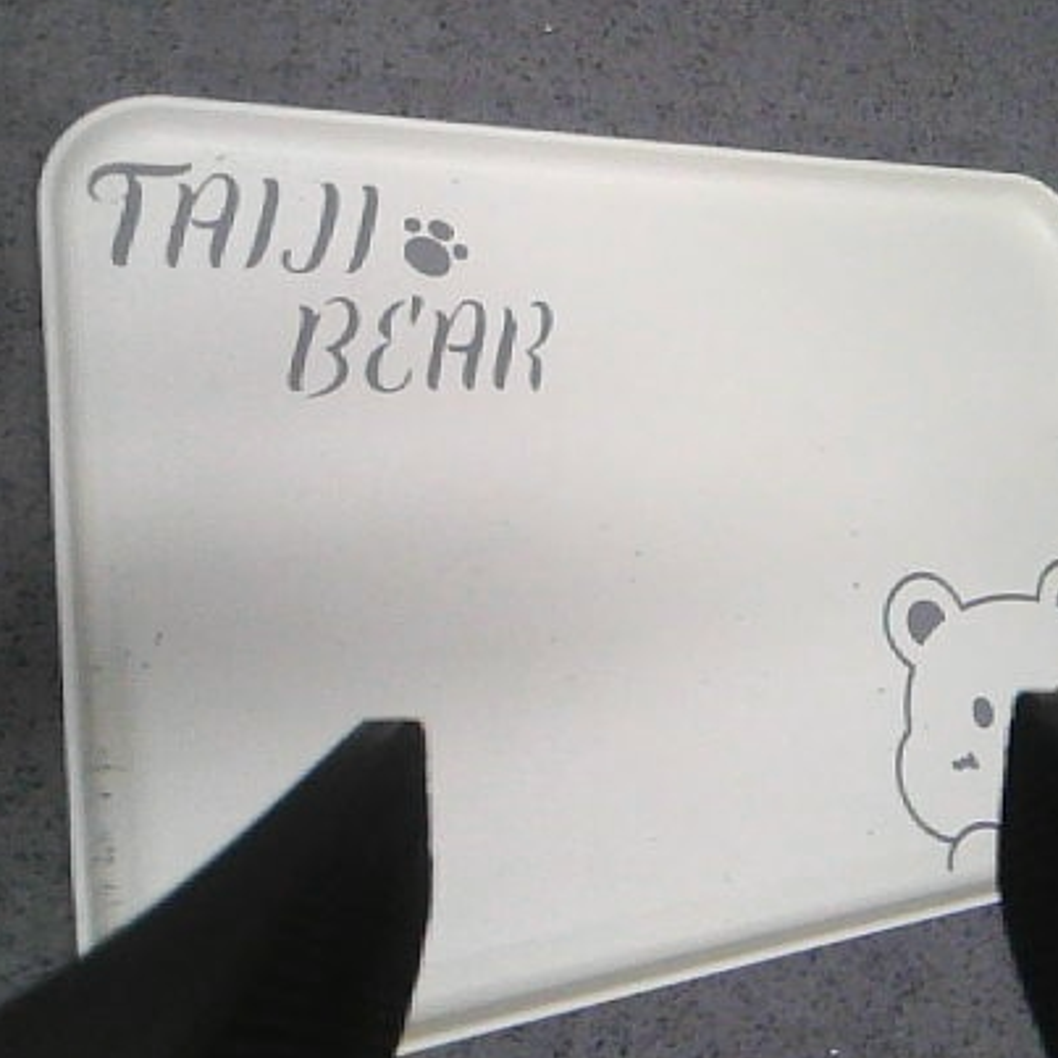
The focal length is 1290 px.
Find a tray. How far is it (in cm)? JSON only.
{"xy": [697, 479], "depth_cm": 42.3}
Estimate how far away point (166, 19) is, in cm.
38.1
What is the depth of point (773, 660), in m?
0.421
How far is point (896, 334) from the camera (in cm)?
47.5
